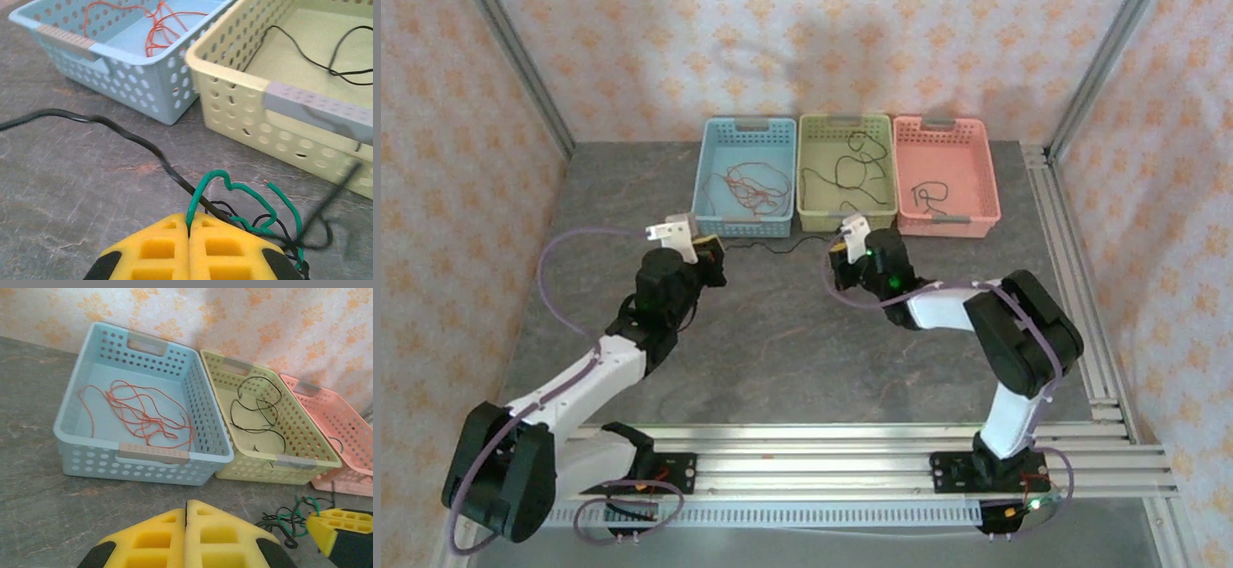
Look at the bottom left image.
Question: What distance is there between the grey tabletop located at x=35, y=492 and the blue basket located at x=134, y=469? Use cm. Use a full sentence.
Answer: The distance of the grey tabletop located at x=35, y=492 from the blue basket located at x=134, y=469 is about 11.3 cm.

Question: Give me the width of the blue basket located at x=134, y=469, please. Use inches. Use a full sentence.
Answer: The span of the blue basket located at x=134, y=469 from edge to edge is 8.4 in.

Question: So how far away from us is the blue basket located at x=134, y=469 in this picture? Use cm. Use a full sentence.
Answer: From the viewpoint of this photo, the blue basket located at x=134, y=469 is 28.4 cm away.

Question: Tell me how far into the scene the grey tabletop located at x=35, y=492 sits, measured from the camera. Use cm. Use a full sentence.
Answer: From where the picture was taken, the grey tabletop located at x=35, y=492 is about 25.8 cm away.

